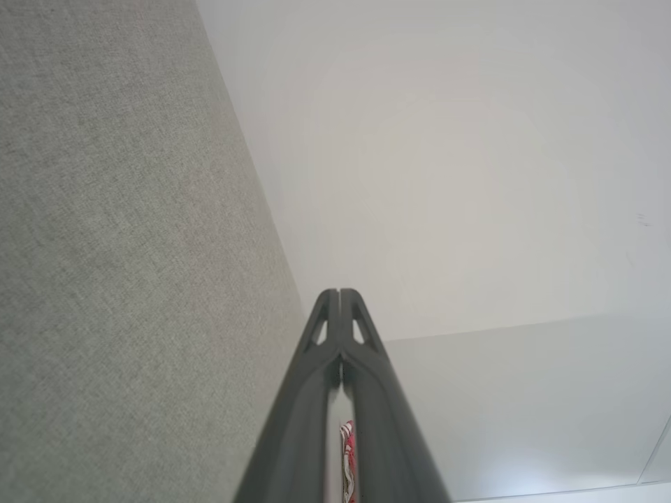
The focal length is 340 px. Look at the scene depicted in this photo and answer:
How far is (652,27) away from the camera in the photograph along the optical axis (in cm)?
41.6

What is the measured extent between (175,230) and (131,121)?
7.3 cm

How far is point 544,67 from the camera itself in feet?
1.490

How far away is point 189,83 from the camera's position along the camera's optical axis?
12.33 inches

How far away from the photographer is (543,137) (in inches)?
19.51

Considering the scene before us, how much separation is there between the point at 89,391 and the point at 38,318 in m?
0.041

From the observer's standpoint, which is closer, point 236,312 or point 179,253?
point 179,253

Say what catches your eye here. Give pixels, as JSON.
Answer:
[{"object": "garment", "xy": [347, 453]}]

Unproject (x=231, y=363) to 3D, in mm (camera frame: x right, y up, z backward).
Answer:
(-83, -89, -269)

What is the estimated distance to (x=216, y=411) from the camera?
0.238m

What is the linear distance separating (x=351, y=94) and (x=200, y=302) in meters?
0.377

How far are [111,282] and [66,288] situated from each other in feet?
0.079

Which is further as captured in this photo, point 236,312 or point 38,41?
point 236,312

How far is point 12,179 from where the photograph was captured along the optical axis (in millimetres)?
142

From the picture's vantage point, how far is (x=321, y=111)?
0.507 m

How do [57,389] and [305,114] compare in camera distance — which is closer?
[57,389]

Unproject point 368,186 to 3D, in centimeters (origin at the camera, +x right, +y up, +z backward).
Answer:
(5.3, 10.4, -55.6)

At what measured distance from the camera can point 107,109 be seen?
20.1 centimetres
